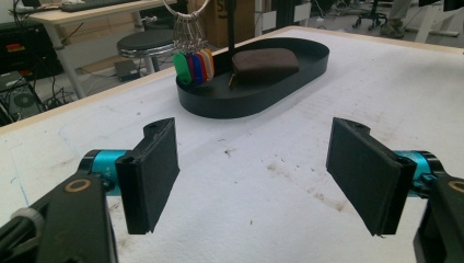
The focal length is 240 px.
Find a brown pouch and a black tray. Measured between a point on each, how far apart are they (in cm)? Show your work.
Brown pouch: at (265, 65), depth ~ 38.2 cm
Black tray: at (213, 101), depth ~ 29.6 cm
Gap across the image ~ 10.3 cm
Depth gap = 38.2 - 29.6 = 8.6 cm
Distance = sqrt(gap across the image**2 + depth gap**2) = sqrt(10.3**2 + 8.6**2) = 13.4 cm
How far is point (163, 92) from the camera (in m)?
0.385
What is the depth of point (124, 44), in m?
1.101
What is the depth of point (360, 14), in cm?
308.2
